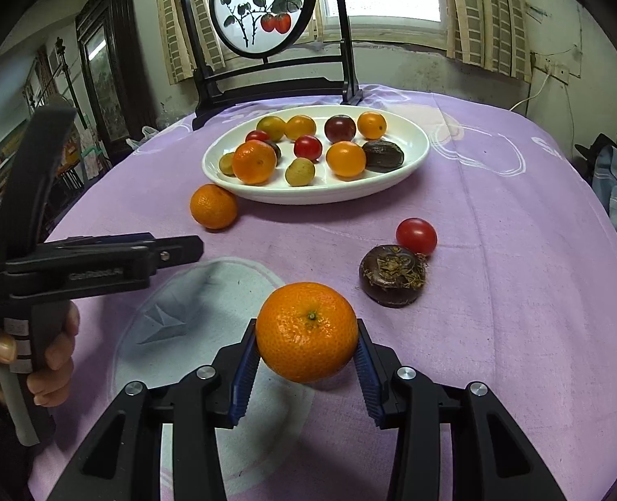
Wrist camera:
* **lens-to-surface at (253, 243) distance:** 199mm
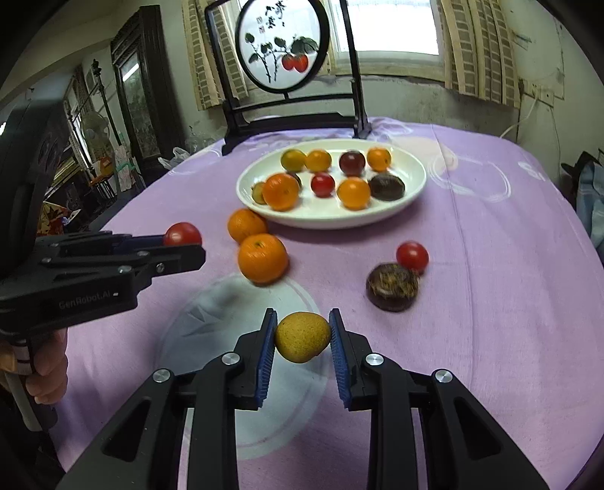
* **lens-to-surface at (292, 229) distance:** 261mm
